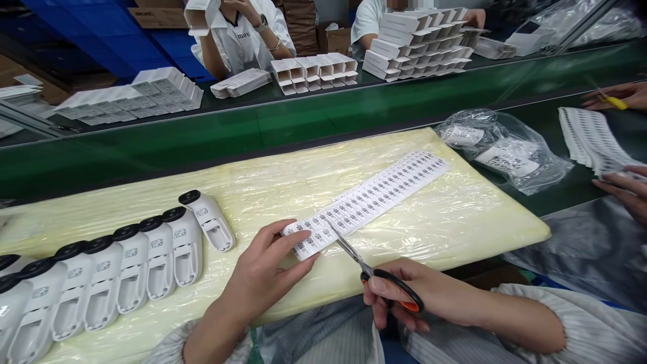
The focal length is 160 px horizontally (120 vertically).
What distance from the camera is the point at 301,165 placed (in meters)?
0.350

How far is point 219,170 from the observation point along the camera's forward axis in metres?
0.348

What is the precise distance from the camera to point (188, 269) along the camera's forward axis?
23.6cm

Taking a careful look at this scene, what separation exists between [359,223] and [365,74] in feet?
2.757

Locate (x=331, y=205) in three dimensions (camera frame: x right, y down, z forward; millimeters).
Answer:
(5, 60, 280)

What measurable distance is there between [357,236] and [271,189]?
0.652 feet

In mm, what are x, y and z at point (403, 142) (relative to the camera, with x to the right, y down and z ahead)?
(180, -116, 378)

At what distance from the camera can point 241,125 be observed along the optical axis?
0.466 meters

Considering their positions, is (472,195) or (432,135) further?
(432,135)

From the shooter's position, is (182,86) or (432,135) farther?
(182,86)

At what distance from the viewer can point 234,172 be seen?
341 mm

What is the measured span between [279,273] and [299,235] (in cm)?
6.0

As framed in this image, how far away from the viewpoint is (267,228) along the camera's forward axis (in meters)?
0.206

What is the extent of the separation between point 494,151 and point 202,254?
607 mm

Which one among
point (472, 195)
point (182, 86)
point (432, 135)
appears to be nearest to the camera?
point (472, 195)

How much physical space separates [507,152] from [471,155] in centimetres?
5.8

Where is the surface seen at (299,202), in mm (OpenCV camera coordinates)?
(-56, 58, 301)

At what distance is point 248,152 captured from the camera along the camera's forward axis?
0.402 metres

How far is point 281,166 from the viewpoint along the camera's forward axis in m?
0.348

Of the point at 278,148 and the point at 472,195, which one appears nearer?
the point at 472,195

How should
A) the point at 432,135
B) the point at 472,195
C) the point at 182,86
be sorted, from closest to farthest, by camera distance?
the point at 472,195 → the point at 432,135 → the point at 182,86

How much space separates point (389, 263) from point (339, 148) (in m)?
0.303

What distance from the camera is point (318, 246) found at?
0.211 metres
